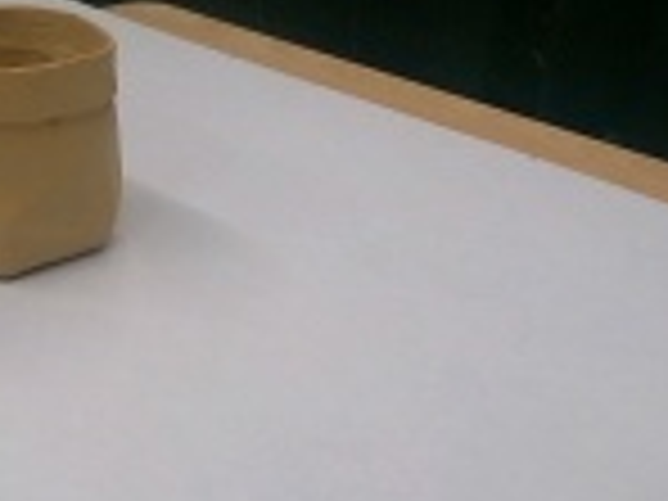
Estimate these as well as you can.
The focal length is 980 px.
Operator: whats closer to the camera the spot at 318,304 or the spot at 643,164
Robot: The spot at 318,304
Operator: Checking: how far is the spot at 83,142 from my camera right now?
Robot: 32.3 cm
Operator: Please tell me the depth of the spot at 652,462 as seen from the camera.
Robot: 28.8 cm
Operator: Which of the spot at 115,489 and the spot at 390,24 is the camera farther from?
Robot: The spot at 390,24
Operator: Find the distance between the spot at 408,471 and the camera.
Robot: 27.2 cm
